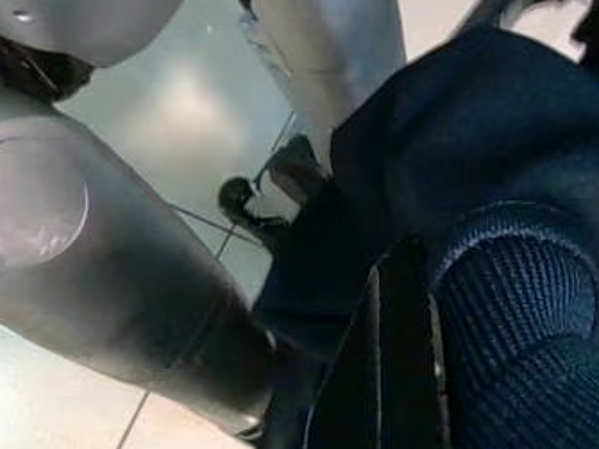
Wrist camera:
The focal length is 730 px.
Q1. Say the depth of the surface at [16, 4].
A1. The surface at [16, 4] is at a depth of 0.252 m.

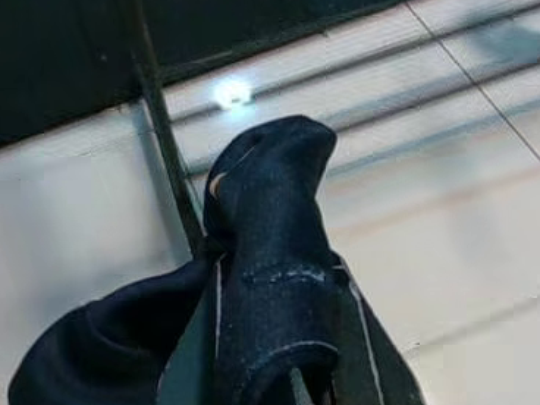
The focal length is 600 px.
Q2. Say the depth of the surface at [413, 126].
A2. The surface at [413, 126] is at a depth of 1.026 m.

